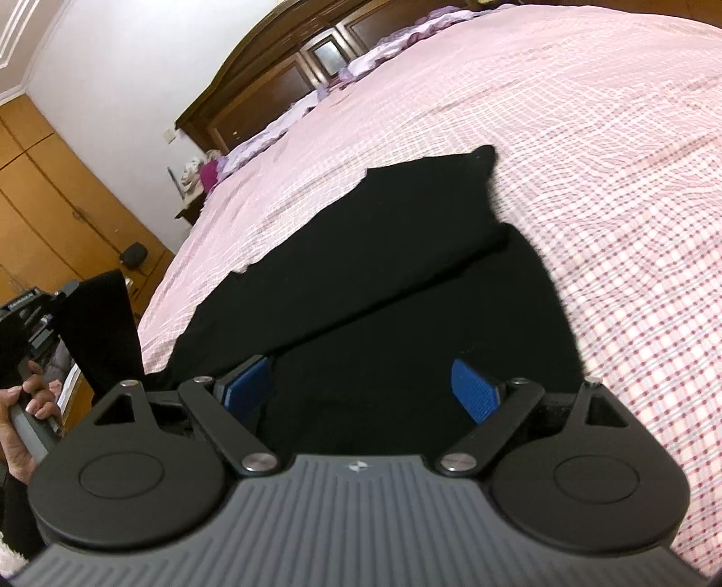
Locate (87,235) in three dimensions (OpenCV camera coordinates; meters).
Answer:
(-2.048, -0.394, 1.882)

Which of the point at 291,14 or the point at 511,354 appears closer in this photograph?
the point at 511,354

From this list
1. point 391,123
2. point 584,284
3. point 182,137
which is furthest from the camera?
point 182,137

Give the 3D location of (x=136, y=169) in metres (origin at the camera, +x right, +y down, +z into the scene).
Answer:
(-1.794, -0.946, 2.125)

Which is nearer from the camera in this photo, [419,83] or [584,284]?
[584,284]

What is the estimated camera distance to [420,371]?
0.200 metres

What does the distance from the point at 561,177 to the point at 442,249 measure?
12.1cm

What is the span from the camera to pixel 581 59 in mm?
346

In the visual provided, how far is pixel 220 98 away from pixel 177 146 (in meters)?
0.527

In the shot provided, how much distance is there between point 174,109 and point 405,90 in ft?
6.570

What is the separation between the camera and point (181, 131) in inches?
77.86

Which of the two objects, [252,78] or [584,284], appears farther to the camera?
[252,78]

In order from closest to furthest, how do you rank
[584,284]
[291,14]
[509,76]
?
1. [584,284]
2. [509,76]
3. [291,14]

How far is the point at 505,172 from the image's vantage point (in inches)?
11.00

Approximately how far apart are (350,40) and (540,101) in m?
1.785

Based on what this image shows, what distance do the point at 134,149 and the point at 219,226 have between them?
77.76 inches

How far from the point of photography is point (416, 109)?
21.24 inches

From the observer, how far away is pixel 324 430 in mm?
208

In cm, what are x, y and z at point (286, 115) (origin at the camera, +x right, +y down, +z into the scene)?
(-40.7, -92.8, 161.3)

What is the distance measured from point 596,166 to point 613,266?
11.1cm

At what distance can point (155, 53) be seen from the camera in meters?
1.583

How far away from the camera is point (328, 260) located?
347 mm

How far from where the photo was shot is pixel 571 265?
7.11 inches
